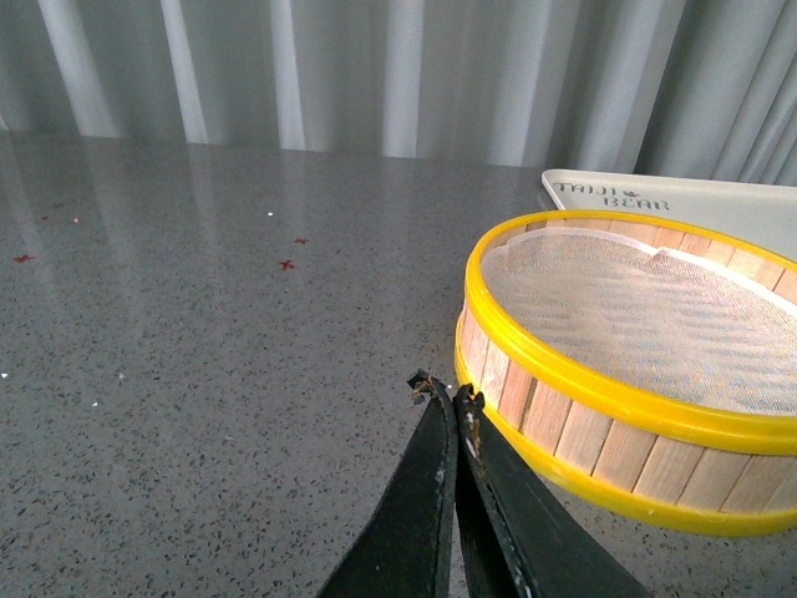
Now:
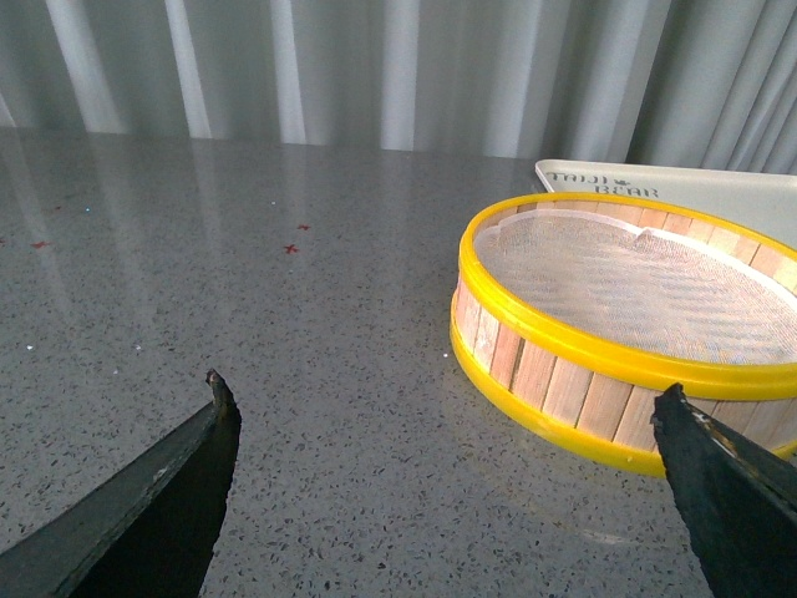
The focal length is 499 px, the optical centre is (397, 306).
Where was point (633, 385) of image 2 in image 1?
[657, 435]
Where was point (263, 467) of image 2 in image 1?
[251, 518]
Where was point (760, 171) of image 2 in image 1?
[773, 183]
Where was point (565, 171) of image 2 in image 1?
[573, 181]
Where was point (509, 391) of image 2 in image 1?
[519, 432]
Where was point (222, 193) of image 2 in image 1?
[217, 203]
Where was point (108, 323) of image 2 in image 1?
[91, 347]
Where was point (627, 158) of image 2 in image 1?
[636, 166]
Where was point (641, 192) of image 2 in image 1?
[652, 204]
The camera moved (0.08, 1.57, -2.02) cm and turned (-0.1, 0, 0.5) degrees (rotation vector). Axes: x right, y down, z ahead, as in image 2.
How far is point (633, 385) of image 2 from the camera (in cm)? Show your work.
Match in image 1: (657, 435)
Lens distortion: small
Without the rotation = (657, 435) rotated by (0.1, 0, -0.5) degrees = (658, 432)
Shift in y = 432 - 385 = 47 px
Pixels from centre = 432 - 306 = 126 px
Depth = (focal length * move down - pixels from centre * move ahead) / shift = (499 * 1.57 - 126 * (-2.02)) / 47 = (783.43 - (-254.52)) / 47 = 1037.95 / 47 = 22.1 cm
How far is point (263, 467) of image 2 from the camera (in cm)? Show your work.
Match in image 1: (251, 518)
Lens distortion: small
Without the rotation = (251, 518) rotated by (0.1, 0, -0.5) degrees = (253, 518)
Shift in y = 518 - 467 = 51 px
Pixels from centre = 518 - 306 = 212 px
Depth = (focal length * move down - pixels from centre * move ahead) / shift = (499 * 1.57 - 212 * (-2.02)) / 51 = (783.43 - (-428.24)) / 51 = 1211.67 / 51 = 23.8 cm
